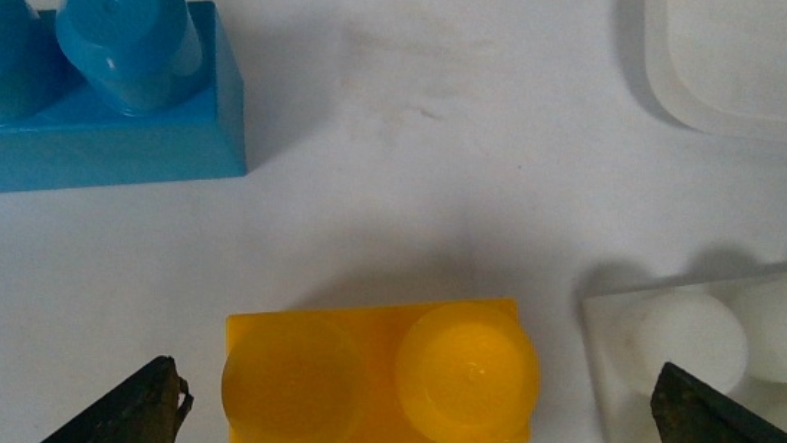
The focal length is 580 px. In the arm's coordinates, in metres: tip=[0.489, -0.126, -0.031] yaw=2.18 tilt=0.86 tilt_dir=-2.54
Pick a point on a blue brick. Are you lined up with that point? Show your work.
Blue brick: pixel (56, 94)
Going straight down, the gripper lands at: (415, 378)
Gap right in the picture ~ -0.078 m
Gap up in the picture ~ 0.062 m
Picture right, in the arm's axes = (cos(yaw), sin(yaw)) = (cos(2.18), sin(2.18)) = (-0.572, 0.820)
Picture up, in the arm's axes = (-sin(yaw), cos(yaw)) = (-0.820, -0.572)
Move = gap right * picture right + gap up * picture up = -0.078 * (-0.572, 0.820) + 0.062 * (-0.820, -0.572) = (-0.006, -0.099) m
New position = tip + move = (0.489, -0.126) + (-0.006, -0.099) = (0.483, -0.225) m
Distance to move = sqrt((-0.006)**2 + (-0.099)**2) = 0.099 m
Lined up (within 0.02 m)? 0.099 >= 0.02, so no
